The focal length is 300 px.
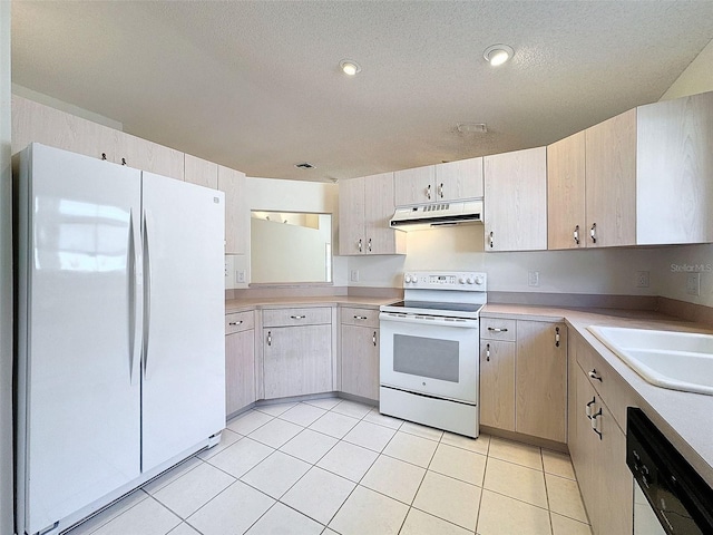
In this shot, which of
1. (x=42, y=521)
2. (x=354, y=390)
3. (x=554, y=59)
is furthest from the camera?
(x=354, y=390)

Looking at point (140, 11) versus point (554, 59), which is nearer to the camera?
point (140, 11)

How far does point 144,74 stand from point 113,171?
87 centimetres

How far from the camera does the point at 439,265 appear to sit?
295cm

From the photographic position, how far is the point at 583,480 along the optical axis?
1.52 meters

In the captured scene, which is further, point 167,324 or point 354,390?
point 354,390

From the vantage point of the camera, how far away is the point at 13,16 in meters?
1.47

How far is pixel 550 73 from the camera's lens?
1.86m

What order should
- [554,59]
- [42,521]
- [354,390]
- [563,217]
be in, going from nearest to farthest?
[42,521] < [554,59] < [563,217] < [354,390]

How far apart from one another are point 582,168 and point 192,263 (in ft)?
8.46

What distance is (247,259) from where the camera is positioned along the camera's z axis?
3.12m

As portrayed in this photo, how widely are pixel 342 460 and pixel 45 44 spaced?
117 inches

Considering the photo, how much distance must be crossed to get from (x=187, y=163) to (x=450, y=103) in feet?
6.69

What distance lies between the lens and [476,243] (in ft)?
9.09

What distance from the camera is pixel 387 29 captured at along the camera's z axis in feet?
5.11

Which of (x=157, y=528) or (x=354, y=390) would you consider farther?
(x=354, y=390)

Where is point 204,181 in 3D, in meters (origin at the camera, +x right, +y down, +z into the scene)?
(-1.23, -0.70, 2.43)

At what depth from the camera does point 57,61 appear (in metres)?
1.79

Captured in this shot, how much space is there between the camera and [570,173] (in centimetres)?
205

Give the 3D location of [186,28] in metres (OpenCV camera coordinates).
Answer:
(-0.88, -1.24, 1.56)

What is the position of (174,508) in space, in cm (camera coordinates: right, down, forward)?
(-95, 126, 156)

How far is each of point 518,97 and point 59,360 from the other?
307 centimetres

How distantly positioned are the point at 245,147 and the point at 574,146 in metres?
2.92
